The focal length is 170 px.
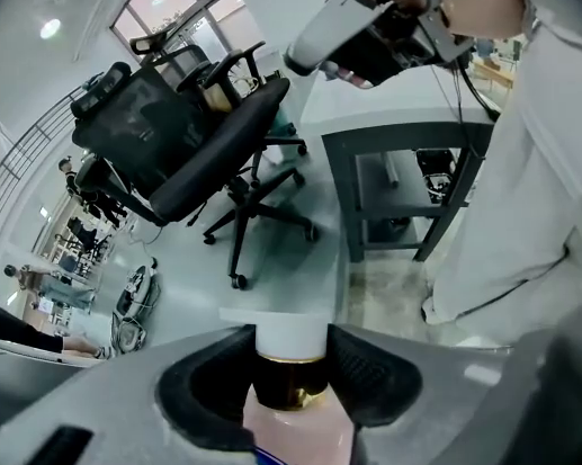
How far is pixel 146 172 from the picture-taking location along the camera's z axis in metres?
0.599

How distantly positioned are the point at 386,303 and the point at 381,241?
299 millimetres

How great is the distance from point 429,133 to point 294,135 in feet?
4.178

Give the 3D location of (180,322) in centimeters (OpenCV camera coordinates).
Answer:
(-61.6, 49.6, 77.1)

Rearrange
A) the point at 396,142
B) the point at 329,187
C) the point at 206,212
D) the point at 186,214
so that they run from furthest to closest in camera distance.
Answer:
1. the point at 206,212
2. the point at 329,187
3. the point at 186,214
4. the point at 396,142

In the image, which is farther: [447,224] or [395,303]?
[395,303]

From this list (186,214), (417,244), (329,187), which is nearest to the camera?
(186,214)

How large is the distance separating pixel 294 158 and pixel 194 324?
1190 millimetres

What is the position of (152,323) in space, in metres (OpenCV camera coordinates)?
(-0.925, 0.597, 0.850)

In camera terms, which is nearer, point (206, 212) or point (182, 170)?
point (182, 170)

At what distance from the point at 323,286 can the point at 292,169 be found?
638 millimetres

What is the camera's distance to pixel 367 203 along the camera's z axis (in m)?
0.562

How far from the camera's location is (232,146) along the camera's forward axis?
1.319ft

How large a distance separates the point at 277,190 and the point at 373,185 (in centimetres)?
57.6

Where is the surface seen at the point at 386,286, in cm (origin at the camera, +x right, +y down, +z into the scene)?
(47.1, 26.1, 74.4)

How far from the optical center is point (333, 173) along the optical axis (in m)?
0.433

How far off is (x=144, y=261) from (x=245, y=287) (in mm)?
1300

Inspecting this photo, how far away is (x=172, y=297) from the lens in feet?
2.943

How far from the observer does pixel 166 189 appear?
0.421 m

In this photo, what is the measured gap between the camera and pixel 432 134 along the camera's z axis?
0.828ft

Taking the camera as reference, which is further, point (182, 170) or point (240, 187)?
point (240, 187)

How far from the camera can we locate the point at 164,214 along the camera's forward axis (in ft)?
1.136

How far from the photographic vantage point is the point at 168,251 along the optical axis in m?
1.182
